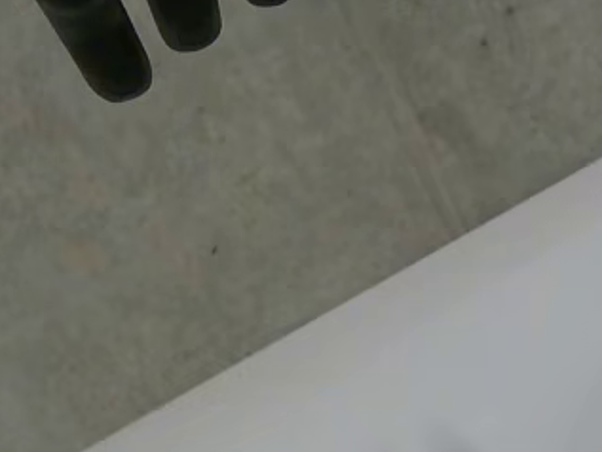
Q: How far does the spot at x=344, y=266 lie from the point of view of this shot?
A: About 68.1 cm from the camera.
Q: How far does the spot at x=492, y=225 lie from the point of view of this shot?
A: About 66.9 cm from the camera.
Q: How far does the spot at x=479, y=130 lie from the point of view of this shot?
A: About 68.3 cm from the camera.
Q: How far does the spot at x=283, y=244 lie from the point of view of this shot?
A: About 67.2 cm from the camera.
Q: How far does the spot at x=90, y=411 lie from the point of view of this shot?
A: About 66.8 cm from the camera.
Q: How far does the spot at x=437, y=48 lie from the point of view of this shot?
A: About 67.1 cm from the camera.
